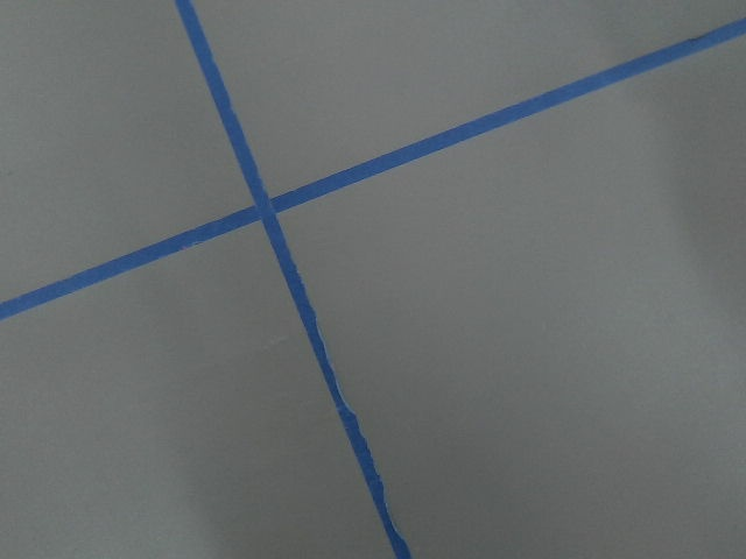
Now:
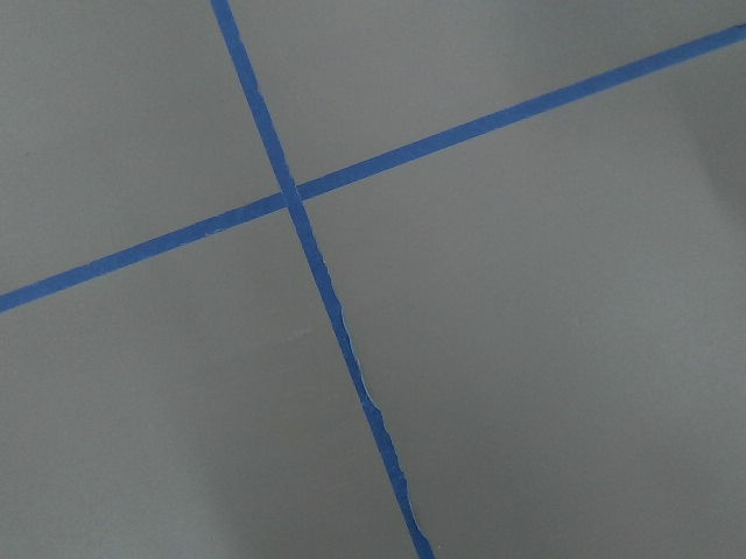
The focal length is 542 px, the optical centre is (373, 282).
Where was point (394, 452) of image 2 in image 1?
[370, 456]
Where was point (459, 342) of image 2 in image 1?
[431, 347]
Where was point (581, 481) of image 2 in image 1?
[553, 481]
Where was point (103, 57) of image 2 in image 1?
[80, 78]
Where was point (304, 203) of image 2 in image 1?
[278, 215]
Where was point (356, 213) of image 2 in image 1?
[328, 224]
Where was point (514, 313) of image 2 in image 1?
[484, 318]
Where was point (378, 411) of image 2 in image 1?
[353, 416]
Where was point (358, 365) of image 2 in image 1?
[333, 371]
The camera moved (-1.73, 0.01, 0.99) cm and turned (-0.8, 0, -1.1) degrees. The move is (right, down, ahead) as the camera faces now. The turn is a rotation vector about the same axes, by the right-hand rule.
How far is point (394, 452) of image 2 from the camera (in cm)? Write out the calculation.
In image 1: (370, 456)
Lens distortion: small
With the camera's turn undone = (370, 456) rotated by (0.8, 0, 1.1) degrees = (367, 448)
Shift in x = 367 - 394 = -27 px
Pixels from centre = 367 - 373 = -6 px
Depth = (focal length × move right - pixels from centre × move ahead) / shift = (542 × (-1.73) - (-6) × 0.99) / (-27) = (-937.66 - (-5.94)) / (-27) = -931.72 / (-27) = 34.5 cm
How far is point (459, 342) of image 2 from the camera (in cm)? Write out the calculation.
In image 1: (431, 347)
Lens distortion: small
With the camera's turn undone = (431, 347) rotated by (0.8, 0, 1.1) degrees = (430, 340)
Shift in x = 430 - 459 = -29 px
Pixels from centre = 430 - 373 = 57 px
Depth = (focal length × move right - pixels from centre × move ahead) / shift = (542 × (-1.73) - 57 × 0.99) / (-29) = (-937.66 - 56.43) / (-29) = -994.09 / (-29) = 34.3 cm
